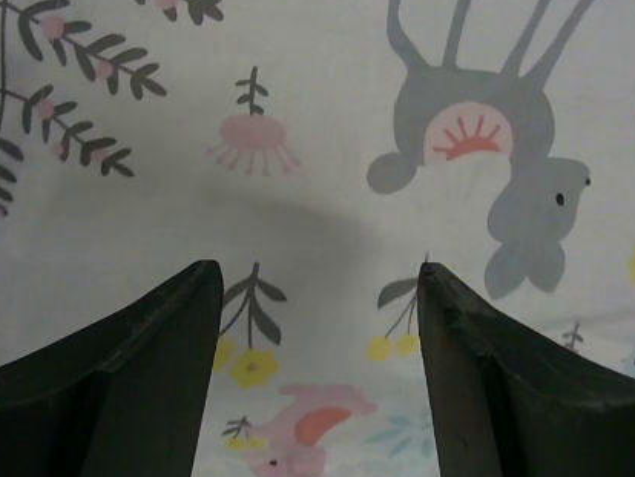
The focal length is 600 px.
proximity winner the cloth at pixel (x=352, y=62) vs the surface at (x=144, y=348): surface at (x=144, y=348)
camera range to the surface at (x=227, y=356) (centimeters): 19
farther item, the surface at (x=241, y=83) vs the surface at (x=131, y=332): surface at (x=241, y=83)
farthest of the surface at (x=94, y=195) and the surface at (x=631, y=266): surface at (x=631, y=266)
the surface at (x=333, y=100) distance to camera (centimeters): 17
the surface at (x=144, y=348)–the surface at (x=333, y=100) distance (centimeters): 10
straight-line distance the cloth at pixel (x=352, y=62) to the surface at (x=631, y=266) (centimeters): 12
